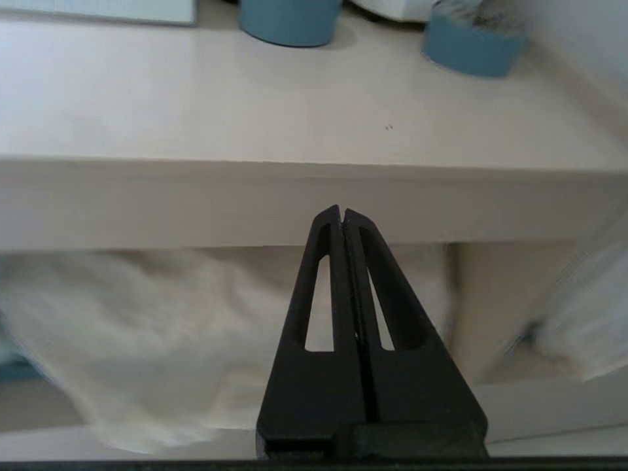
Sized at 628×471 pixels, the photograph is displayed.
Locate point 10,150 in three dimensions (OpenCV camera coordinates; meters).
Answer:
(-0.211, -0.059, 0.289)

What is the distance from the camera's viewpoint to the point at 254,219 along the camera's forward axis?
0.368 meters

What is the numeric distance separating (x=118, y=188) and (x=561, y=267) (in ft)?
1.690

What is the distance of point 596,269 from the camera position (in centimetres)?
72.3

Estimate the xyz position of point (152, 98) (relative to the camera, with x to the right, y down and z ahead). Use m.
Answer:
(-0.140, -0.119, 0.366)

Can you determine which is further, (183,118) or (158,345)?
(158,345)

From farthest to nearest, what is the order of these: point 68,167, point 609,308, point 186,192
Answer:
point 609,308 > point 186,192 > point 68,167

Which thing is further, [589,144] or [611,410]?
[611,410]

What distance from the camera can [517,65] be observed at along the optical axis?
1.838ft

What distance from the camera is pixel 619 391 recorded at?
3.061 feet

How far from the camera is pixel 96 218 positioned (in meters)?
0.338

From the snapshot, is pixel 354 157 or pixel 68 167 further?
pixel 354 157

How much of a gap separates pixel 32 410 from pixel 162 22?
58.2 cm

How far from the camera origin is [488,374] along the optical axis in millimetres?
801

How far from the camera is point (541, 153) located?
40.3 centimetres

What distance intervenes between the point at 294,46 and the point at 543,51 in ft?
1.076

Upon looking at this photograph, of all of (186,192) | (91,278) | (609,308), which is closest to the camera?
(186,192)

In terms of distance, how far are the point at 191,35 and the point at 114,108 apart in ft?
0.578

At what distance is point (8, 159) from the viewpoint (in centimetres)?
28.6

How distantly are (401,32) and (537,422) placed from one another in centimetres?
91.2

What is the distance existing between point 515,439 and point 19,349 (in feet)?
3.540

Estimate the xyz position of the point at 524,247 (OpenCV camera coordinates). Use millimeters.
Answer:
(292, 16, 593)

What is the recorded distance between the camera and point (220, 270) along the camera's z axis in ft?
1.986
